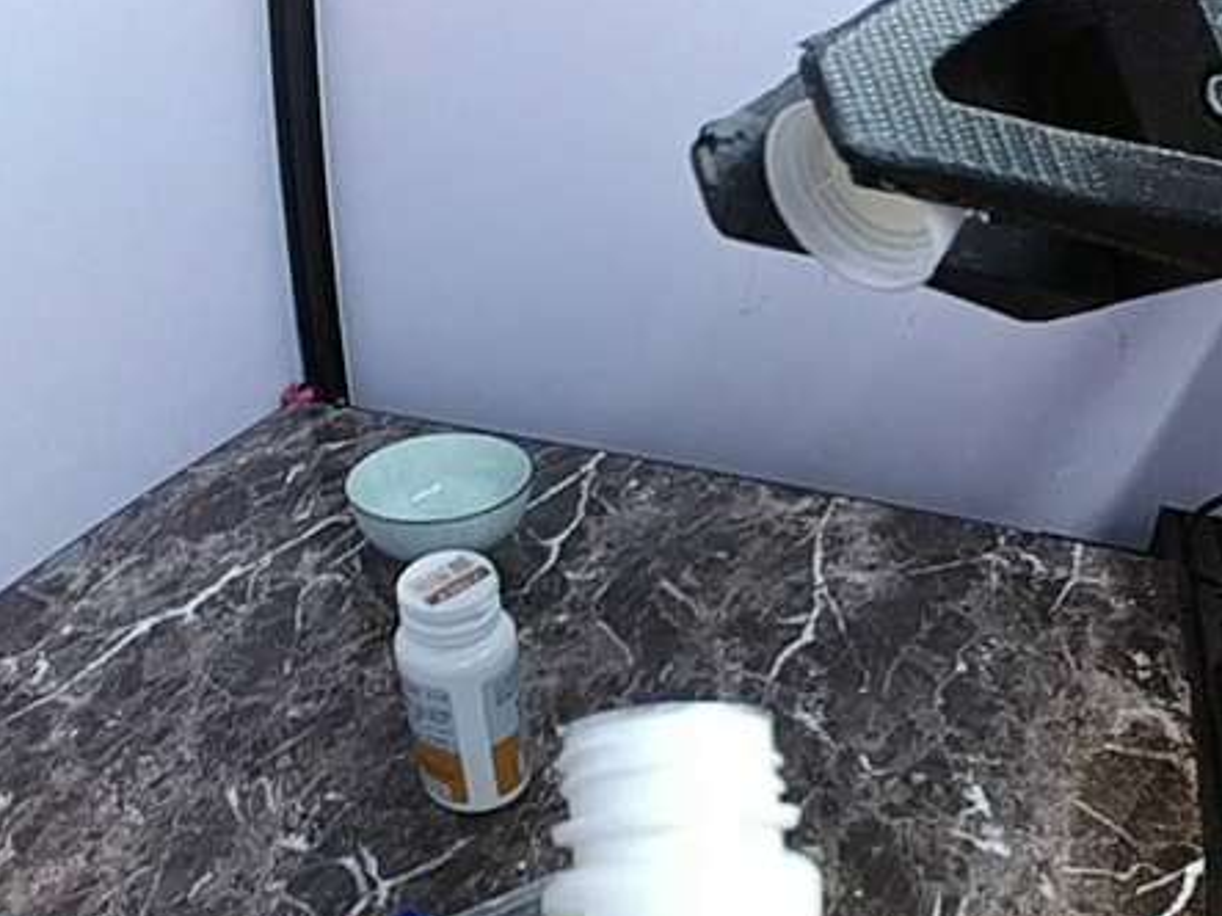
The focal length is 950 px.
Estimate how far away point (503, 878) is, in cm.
36.1
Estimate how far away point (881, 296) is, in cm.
64.8
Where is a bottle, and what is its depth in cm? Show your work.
Pixel: (459, 638)
Edges: (404, 688), (517, 677)
Size in the image = sqrt((517 - 404)^2 + (688 - 677)^2) = 114 px
Actual size: about 4.5 cm
Distance = focal length * actual size / size in the image = 950 * 4.5 / 114 = 37.5 cm
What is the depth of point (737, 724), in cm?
9.0
